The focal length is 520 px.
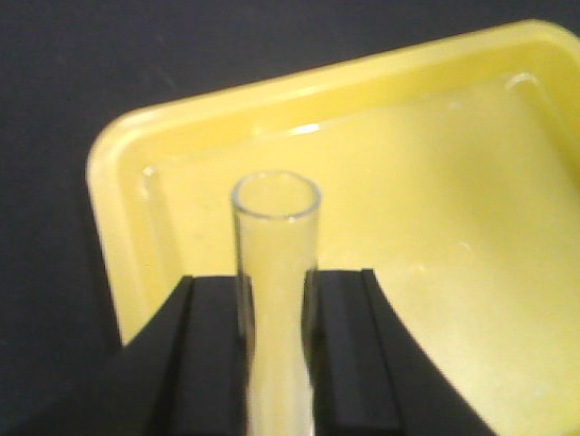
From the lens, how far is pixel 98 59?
342 millimetres

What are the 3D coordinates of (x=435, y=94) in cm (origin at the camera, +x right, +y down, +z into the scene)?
(10.1, -8.6, 36.3)

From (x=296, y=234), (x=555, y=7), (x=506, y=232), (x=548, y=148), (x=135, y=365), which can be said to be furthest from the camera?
(x=555, y=7)

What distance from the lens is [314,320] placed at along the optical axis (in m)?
0.10

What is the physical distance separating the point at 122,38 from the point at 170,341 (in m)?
0.31

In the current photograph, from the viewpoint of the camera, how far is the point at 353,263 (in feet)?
1.05

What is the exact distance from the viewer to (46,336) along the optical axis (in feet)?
0.93

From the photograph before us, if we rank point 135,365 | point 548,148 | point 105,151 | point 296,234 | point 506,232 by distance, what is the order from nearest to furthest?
point 135,365, point 296,234, point 105,151, point 506,232, point 548,148

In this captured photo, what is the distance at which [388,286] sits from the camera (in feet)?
1.05

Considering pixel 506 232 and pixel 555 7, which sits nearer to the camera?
pixel 506 232

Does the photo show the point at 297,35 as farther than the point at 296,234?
Yes

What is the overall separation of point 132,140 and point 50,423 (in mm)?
246

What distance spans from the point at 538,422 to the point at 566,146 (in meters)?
0.18

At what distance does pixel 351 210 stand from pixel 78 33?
0.718 ft

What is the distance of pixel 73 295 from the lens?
0.29m

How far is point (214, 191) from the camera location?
0.32 meters

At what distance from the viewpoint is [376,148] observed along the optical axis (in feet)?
1.14

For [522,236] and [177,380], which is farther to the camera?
[522,236]

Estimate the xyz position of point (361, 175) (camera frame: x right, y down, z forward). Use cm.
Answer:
(4.7, -2.7, 33.9)

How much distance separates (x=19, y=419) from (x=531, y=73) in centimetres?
38.5

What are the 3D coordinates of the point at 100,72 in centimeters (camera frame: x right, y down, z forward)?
(-12.5, -9.6, 33.9)

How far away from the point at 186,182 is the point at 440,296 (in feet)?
0.55

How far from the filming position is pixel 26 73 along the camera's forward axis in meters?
0.33
